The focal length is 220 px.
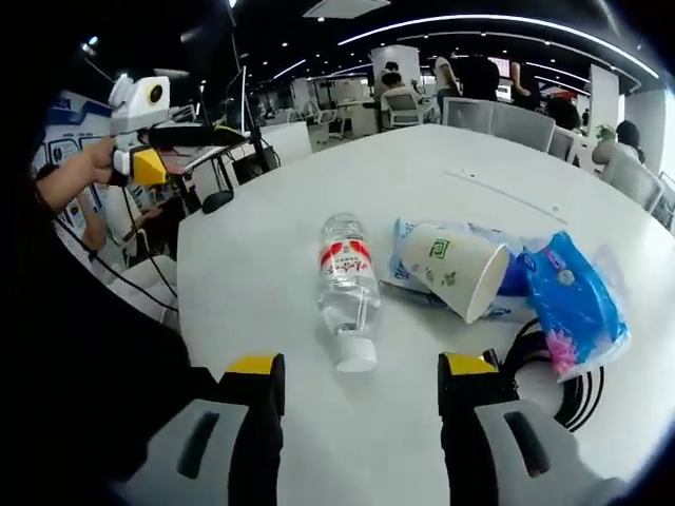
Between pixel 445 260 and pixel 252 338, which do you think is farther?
pixel 252 338

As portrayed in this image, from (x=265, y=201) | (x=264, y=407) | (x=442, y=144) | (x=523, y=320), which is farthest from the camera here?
(x=442, y=144)

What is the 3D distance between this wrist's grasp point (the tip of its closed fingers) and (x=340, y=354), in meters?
0.037

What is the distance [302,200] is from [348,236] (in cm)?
24.6

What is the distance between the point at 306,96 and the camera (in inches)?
167.04

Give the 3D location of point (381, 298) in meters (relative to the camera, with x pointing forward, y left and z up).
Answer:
(0.228, -0.027, -0.043)

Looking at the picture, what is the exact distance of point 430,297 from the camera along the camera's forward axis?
0.208 meters

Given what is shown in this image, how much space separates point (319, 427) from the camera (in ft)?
0.449

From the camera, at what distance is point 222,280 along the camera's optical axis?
0.285 meters

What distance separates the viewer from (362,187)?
0.440m

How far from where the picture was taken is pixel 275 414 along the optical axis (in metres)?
0.069

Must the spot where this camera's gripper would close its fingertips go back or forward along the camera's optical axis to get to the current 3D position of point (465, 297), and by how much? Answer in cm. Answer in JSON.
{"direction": "forward", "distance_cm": 2.0}

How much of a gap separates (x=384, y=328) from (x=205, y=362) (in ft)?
0.663

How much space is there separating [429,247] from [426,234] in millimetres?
15

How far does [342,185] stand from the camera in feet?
1.523

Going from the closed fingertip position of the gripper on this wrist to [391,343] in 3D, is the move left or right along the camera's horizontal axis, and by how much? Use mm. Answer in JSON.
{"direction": "right", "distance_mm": 22}

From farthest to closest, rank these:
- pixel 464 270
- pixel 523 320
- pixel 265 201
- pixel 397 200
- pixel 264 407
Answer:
pixel 265 201
pixel 397 200
pixel 523 320
pixel 464 270
pixel 264 407

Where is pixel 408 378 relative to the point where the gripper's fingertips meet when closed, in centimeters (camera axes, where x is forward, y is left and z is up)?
(3.3, -3.3, -4.5)

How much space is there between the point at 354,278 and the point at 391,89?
318.4 centimetres

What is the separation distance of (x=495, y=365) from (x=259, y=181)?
677 millimetres

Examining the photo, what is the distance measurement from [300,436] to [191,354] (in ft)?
0.545

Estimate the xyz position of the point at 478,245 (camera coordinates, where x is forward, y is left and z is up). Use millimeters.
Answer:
(150, -93, 9)

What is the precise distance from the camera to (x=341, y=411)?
146 mm

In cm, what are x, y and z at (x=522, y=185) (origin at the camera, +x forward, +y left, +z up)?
(38.8, -38.8, 16.8)

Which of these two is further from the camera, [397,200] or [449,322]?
[397,200]

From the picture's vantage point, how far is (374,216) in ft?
1.143

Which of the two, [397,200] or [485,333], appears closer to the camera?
[485,333]
